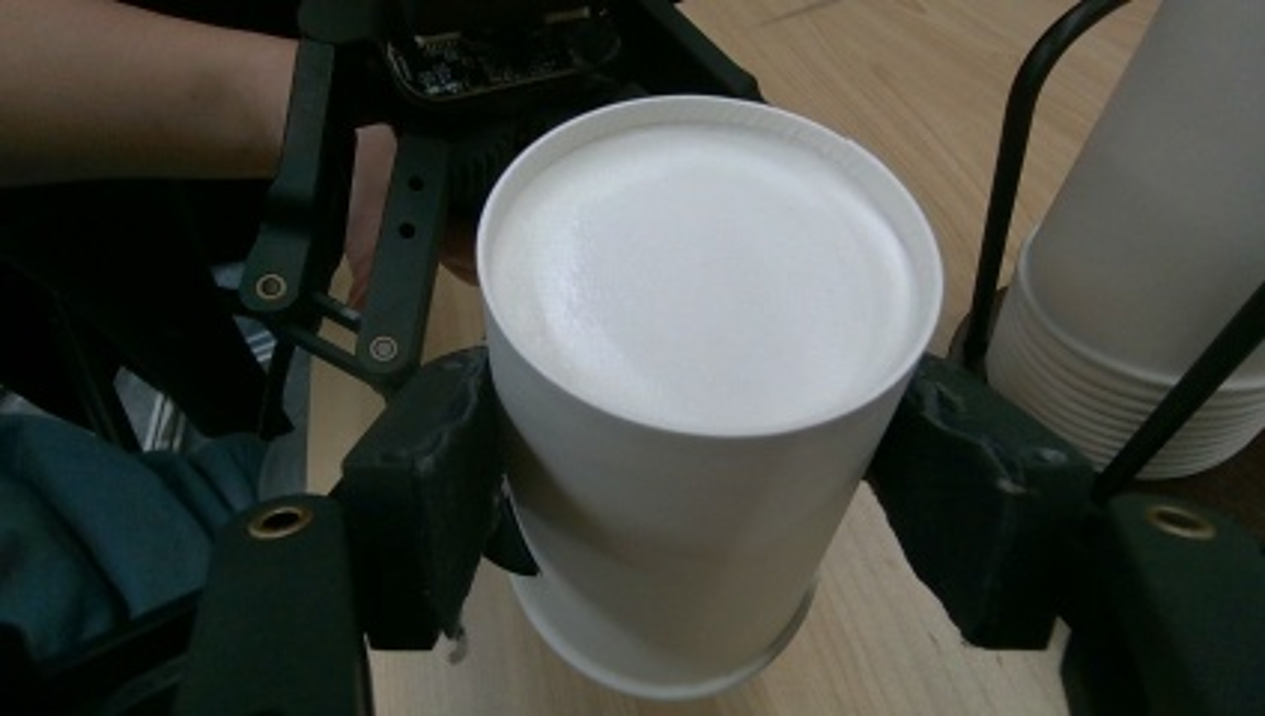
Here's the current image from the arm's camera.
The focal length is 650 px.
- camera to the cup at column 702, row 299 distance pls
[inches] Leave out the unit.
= 3.0
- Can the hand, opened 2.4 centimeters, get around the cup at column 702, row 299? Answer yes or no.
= no
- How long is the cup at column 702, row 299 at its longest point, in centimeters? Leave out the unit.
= 9.6
